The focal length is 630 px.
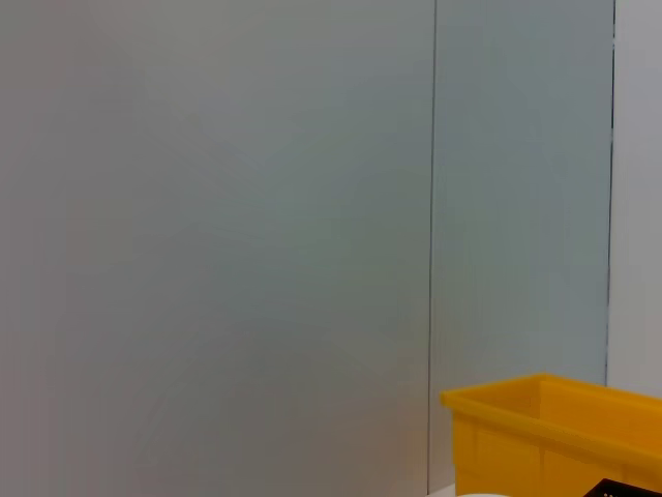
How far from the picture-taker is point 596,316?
0.875 m

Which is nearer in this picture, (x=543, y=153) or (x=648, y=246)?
(x=543, y=153)

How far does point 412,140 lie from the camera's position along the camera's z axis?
0.594m

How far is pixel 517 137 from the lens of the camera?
721mm

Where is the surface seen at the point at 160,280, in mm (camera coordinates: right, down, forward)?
(-111, 19, 431)

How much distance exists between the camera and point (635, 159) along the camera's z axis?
0.877 meters

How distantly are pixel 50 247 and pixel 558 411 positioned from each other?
45.7cm

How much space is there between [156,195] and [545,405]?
0.406 meters

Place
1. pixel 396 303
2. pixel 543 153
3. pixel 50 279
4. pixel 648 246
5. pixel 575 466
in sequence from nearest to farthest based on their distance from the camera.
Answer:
pixel 50 279 < pixel 575 466 < pixel 396 303 < pixel 543 153 < pixel 648 246

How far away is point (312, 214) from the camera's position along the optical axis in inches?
20.26

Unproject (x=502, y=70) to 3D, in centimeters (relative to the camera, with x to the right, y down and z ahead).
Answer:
(19.5, -19.8, 69.5)

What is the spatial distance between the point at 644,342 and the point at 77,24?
812mm

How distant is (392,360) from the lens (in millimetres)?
583

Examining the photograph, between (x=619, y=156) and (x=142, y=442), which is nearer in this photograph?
(x=142, y=442)

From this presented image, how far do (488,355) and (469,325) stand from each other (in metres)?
0.053

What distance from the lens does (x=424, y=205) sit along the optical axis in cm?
60.9

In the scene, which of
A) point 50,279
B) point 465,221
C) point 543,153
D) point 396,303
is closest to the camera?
point 50,279

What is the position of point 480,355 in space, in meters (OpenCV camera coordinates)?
(0.169, 0.112, 0.682)

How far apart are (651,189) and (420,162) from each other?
44.3 centimetres

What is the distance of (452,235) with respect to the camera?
64.2 cm

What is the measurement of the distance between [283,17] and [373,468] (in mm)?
393

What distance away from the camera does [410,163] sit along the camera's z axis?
59.3 cm

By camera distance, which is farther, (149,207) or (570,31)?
(570,31)
